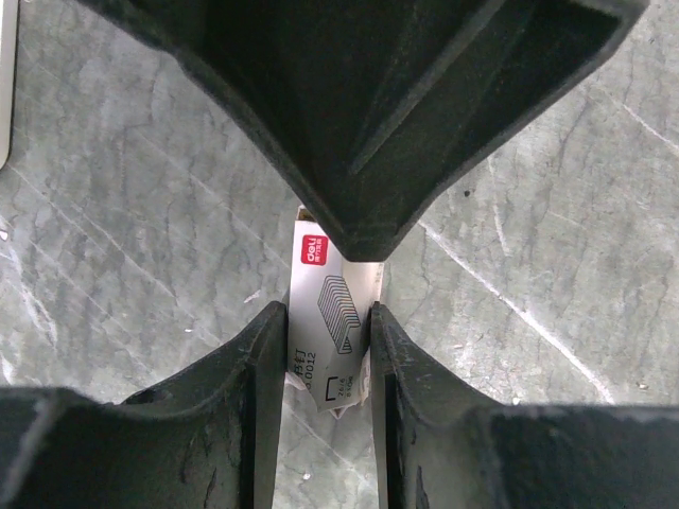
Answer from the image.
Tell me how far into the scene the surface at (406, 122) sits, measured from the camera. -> 86 mm
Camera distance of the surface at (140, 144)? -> 153 mm
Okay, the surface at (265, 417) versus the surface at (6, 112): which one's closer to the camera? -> The surface at (265, 417)
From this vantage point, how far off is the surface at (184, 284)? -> 154 mm
